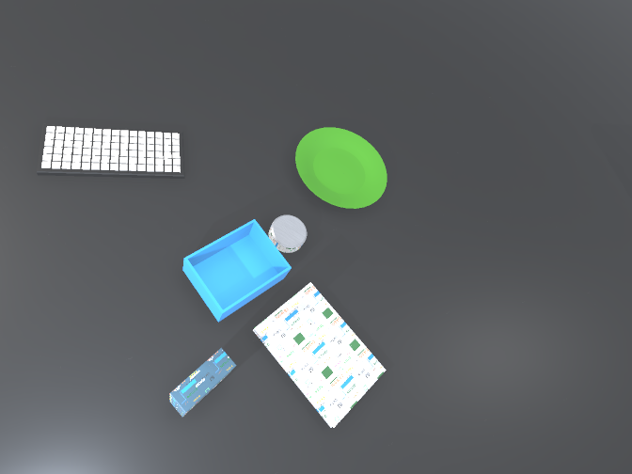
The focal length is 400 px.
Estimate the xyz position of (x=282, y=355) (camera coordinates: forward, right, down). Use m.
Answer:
(0.789, -0.068, 0.237)

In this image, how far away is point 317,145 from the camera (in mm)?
1070

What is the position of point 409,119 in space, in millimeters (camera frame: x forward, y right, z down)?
(1248, 286, -363)

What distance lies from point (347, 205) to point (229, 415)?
21.61 inches

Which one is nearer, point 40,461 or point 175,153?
point 40,461

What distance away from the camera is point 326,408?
0.773 meters

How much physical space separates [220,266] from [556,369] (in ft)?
2.787

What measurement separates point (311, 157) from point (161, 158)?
0.381 metres

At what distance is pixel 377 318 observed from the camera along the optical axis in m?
0.912

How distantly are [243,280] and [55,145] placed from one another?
50.5 centimetres

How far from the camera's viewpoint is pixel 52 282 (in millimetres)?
719

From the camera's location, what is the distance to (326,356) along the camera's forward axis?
81.8 cm

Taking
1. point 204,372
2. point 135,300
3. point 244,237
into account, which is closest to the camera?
point 204,372

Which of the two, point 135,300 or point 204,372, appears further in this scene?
point 135,300

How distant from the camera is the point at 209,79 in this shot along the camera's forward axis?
106.3 cm

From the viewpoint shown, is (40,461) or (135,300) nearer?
(40,461)

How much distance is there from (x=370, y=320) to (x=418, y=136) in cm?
61.9

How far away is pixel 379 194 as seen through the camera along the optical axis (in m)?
1.047

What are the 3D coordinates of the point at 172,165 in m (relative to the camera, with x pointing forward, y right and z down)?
(0.895, -0.334, -0.165)

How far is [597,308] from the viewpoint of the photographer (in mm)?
1147

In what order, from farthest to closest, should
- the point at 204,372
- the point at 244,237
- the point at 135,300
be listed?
the point at 244,237 > the point at 135,300 > the point at 204,372

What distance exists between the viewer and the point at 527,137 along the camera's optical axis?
54.97 inches

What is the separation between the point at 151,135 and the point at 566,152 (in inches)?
53.23
